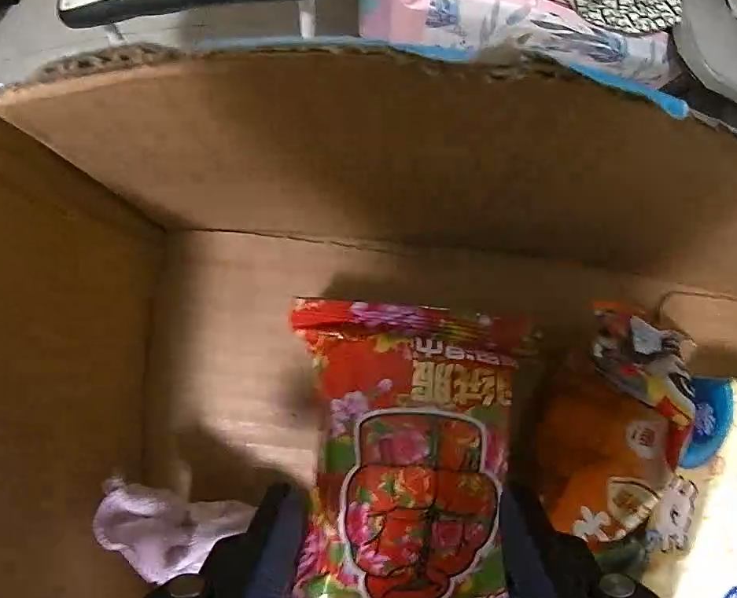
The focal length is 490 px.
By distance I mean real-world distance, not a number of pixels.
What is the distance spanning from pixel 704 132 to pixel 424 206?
77 mm

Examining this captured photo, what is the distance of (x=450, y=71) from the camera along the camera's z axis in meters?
0.07

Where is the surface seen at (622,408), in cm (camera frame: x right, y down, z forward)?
(7.5, 3.1, 12.6)

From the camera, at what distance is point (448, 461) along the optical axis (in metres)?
0.13

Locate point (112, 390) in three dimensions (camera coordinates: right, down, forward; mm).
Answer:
(-83, 27, 139)

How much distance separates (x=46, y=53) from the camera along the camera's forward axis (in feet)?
3.18

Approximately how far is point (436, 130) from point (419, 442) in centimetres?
8.4

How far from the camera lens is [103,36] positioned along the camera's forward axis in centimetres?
97.4

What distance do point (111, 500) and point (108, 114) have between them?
0.10 metres

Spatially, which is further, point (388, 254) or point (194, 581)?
point (388, 254)

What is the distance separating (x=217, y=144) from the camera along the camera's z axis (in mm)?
98

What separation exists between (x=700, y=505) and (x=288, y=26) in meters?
1.12

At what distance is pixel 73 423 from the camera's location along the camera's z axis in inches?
4.56

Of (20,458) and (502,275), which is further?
(502,275)

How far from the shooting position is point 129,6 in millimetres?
546

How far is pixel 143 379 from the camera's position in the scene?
0.528 feet

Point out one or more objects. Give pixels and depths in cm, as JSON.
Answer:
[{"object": "open cardboard box", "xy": [39, 320], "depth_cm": 10.1}, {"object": "lilac cloth", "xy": [156, 530], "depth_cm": 11.6}, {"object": "red flowered snack bag", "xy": [416, 460], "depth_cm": 12.8}]

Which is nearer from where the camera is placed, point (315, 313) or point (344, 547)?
point (344, 547)
